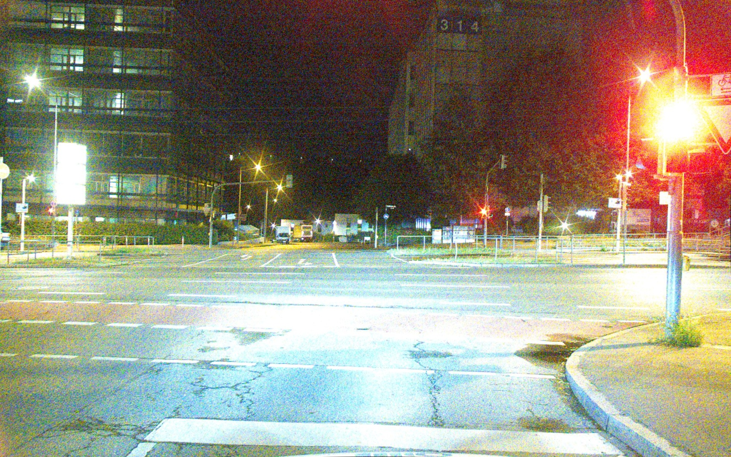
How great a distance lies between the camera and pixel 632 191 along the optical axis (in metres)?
50.3

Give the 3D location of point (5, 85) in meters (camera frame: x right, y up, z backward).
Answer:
(-36.02, 13.09, -60.50)

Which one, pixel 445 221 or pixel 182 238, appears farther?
pixel 445 221

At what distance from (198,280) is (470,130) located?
39.3 metres

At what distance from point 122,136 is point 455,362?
188 ft

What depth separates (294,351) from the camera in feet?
25.4

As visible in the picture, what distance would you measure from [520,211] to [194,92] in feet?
121

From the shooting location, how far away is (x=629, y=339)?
9.05 m

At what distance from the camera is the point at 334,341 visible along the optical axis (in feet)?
27.8

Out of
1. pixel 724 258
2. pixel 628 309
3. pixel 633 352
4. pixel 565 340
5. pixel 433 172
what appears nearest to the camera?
pixel 633 352

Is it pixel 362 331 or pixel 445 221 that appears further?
pixel 445 221

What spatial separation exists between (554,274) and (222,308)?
1236 cm

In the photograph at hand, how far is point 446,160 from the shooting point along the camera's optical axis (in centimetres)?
5228

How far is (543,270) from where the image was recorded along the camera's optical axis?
21.4 meters

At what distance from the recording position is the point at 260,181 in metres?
52.2

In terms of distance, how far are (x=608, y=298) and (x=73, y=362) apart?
38.9 ft

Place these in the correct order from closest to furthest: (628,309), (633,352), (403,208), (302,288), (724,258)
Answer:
(633,352) < (628,309) < (302,288) < (724,258) < (403,208)

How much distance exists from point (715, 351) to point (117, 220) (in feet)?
175

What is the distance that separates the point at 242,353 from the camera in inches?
295

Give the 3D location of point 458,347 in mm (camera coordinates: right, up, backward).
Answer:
(1180, -1581, -8299)

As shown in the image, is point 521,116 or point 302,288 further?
point 521,116

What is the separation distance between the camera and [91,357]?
7181 mm

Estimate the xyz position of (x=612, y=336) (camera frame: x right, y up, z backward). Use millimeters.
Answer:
(3713, -1635, -9456)
